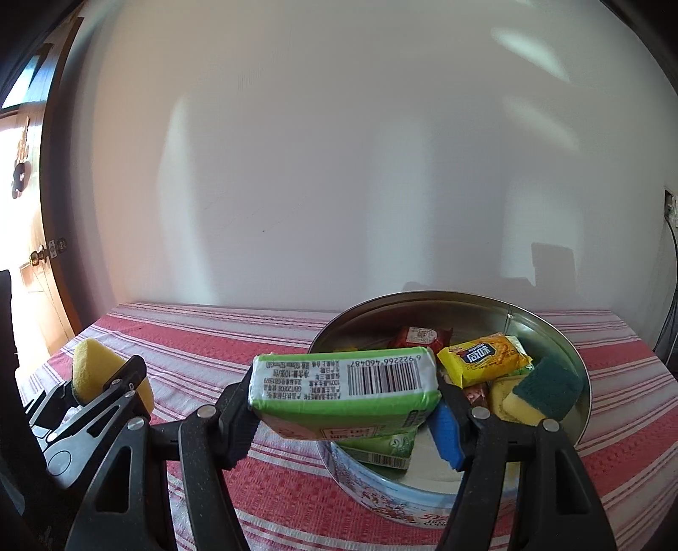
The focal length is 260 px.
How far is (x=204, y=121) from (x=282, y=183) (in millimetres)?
172

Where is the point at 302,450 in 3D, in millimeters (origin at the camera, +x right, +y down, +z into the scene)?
(-26, 122, 170)

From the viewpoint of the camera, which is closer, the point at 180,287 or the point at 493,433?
the point at 493,433

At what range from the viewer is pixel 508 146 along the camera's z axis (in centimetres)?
23.2

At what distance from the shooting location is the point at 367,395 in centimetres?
8.2

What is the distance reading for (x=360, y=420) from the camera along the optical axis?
0.084 meters

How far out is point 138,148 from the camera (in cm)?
34.0

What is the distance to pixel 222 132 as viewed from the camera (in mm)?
303

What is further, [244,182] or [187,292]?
[187,292]

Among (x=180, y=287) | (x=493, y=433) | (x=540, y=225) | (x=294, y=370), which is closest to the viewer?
(x=493, y=433)

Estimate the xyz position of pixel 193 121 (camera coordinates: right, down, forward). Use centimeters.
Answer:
(-22.1, -25.5, 30.3)

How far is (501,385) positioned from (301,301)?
0.926 feet

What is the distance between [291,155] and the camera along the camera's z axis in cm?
30.1

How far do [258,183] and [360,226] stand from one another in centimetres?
14.9

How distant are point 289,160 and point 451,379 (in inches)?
11.93

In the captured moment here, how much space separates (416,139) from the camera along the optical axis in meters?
0.260

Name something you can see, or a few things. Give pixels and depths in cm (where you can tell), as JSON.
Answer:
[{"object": "yellow snack pack", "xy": [483, 356], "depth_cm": 19.8}, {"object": "green packet", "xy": [377, 449], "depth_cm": 13.9}, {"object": "tin", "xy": [382, 496]}, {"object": "red packet", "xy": [420, 337], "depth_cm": 25.7}]

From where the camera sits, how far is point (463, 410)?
0.075 meters
